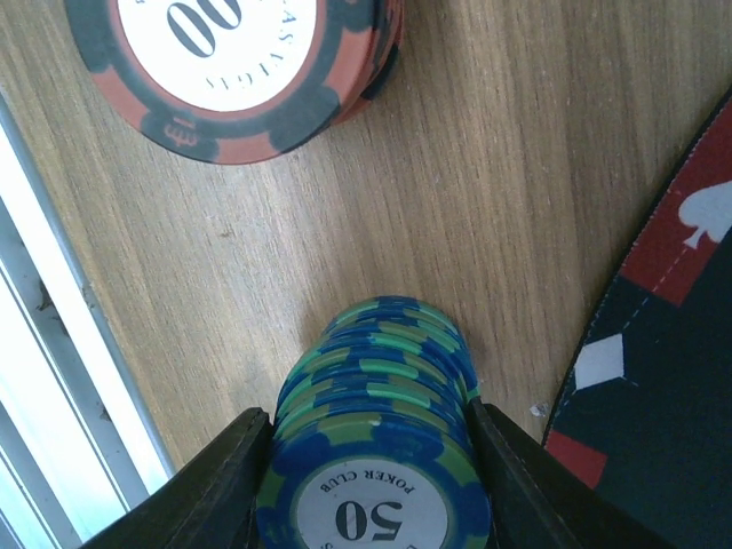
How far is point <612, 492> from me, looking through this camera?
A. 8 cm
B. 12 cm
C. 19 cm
B
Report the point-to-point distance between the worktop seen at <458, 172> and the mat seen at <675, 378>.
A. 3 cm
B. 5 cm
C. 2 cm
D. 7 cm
D
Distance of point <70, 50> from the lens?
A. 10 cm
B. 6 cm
A
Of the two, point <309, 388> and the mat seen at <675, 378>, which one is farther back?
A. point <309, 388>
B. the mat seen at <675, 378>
B
